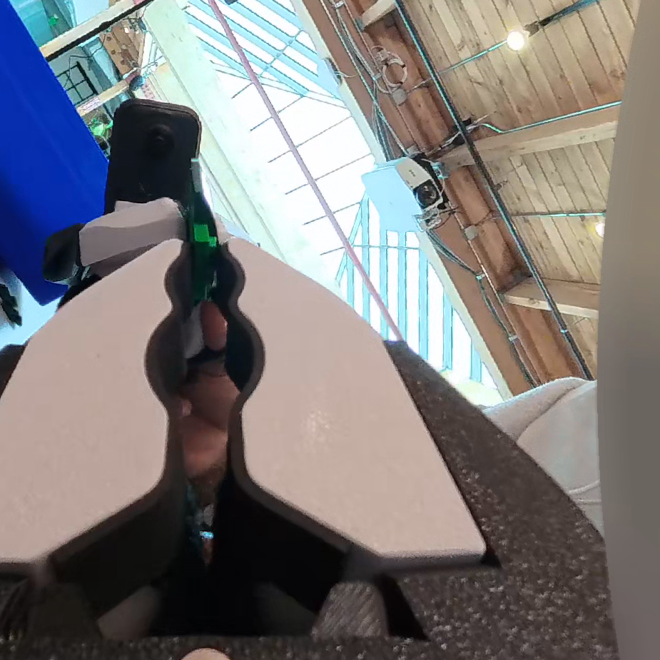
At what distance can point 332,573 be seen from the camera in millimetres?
69

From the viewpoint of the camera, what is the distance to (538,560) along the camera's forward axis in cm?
7.2

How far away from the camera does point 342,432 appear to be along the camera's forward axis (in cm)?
8.2

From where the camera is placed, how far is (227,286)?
0.398 feet

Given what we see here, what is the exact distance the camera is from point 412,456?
3.18 inches

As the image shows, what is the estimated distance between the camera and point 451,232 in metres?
4.532

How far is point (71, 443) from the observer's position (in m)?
0.073

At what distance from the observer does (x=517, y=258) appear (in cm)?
473.7

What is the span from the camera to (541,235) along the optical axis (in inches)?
173.93

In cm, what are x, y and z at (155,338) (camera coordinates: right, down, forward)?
(-3.0, 0.1, 9.3)
